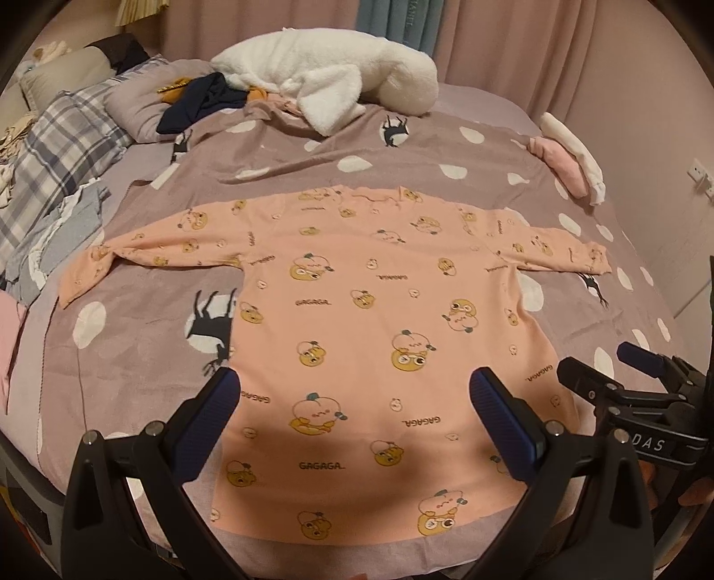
1. Please tell me the depth of the mauve blanket at (446, 147) as seen from the camera. I need it in centimetres. Return JSON.
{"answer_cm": 52.5}
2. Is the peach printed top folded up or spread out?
It is spread out flat with its sleeves extended to the sides.
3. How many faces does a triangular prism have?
A triangular prism has five faces.
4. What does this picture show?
A peach long-sleeved top with cartoon prints lies on a bed with a mauve patterned cover, with two dark gripper fingers in front and other clothes and pillows around it.
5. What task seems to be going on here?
Folding a piece of clothing
